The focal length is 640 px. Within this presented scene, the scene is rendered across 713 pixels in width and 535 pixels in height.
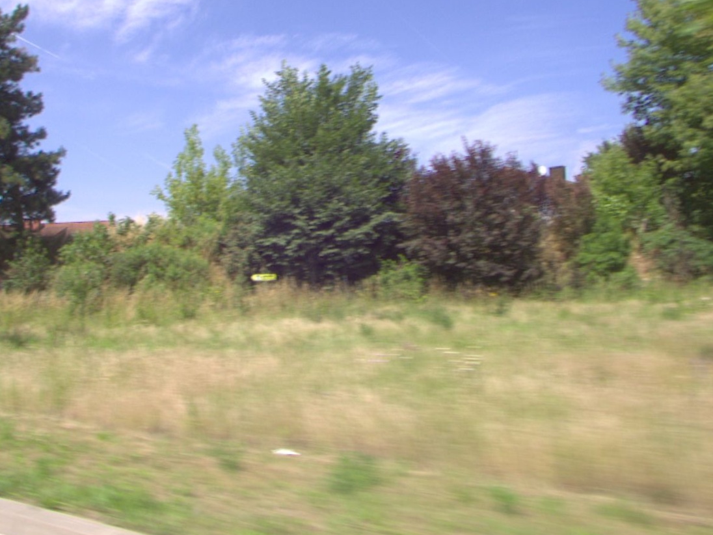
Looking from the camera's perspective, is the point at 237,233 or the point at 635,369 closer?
the point at 635,369

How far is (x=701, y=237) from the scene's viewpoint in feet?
84.5

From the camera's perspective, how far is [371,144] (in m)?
23.4

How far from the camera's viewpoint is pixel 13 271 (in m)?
21.6

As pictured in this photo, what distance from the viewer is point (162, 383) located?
259 inches

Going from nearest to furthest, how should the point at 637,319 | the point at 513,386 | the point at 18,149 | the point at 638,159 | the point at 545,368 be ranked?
the point at 513,386, the point at 545,368, the point at 637,319, the point at 18,149, the point at 638,159

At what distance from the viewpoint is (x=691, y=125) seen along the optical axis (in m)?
26.8

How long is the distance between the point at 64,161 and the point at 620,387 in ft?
68.6

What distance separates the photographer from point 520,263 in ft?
65.3

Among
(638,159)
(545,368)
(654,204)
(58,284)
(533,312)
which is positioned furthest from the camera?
(638,159)

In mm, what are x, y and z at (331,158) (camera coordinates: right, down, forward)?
(-868, -3473, 21262)

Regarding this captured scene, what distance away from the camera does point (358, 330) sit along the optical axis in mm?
13635

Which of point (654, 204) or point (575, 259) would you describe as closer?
point (575, 259)

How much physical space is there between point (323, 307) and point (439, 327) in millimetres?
4185

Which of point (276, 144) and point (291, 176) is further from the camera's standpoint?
point (276, 144)

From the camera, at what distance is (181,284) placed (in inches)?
696

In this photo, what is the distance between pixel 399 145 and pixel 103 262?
11.1 m

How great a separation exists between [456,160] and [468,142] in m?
0.85

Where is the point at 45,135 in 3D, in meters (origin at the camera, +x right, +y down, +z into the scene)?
(-11.08, -4.52, 21.84)

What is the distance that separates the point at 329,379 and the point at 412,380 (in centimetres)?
120

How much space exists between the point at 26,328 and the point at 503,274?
1358 cm

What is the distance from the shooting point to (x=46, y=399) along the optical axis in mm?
6616

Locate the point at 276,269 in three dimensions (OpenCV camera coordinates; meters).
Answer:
(-2.77, 0.05, 21.78)
